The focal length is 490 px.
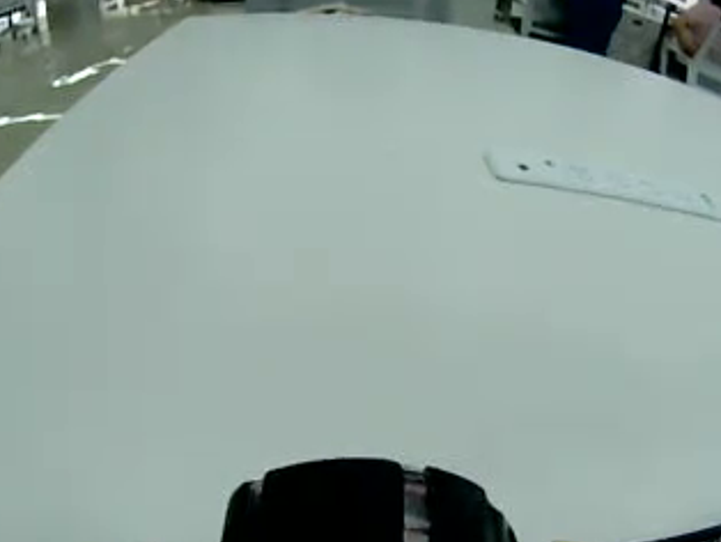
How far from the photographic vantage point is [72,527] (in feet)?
0.524

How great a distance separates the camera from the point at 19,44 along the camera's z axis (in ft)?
11.877

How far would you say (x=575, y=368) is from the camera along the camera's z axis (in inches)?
9.66

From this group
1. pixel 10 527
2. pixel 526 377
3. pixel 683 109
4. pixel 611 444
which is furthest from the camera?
pixel 683 109

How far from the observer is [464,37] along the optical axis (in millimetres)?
774

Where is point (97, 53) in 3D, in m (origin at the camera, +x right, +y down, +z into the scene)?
(-2.074, -1.761, 3.198)

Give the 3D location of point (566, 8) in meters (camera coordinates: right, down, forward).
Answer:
(1.268, -1.696, 2.571)

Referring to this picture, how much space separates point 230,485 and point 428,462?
0.283ft

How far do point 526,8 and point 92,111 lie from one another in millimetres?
3133

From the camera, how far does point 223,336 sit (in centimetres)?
24.5

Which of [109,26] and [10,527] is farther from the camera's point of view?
[109,26]

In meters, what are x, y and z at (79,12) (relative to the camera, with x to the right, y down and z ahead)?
(-3.023, -2.858, 4.099)

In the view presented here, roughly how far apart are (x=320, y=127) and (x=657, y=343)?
13.06 inches

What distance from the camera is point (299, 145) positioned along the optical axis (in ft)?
1.329

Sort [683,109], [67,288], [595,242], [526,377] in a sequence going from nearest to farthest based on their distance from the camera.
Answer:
[526,377]
[67,288]
[595,242]
[683,109]

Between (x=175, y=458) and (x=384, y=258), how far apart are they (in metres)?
0.170

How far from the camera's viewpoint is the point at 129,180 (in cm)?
35.5

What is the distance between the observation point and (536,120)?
50.4 centimetres

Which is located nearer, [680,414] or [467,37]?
[680,414]

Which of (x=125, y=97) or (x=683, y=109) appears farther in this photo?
(x=683, y=109)

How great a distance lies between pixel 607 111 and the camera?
583 mm

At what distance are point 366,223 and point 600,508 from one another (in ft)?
0.736

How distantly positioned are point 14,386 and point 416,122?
15.80 inches
